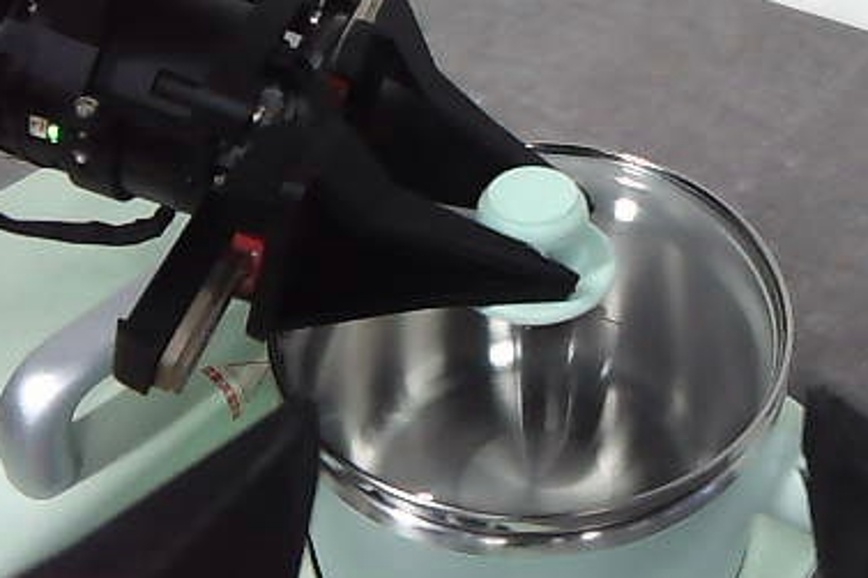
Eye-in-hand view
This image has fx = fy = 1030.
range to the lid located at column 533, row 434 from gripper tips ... 9.8 inches
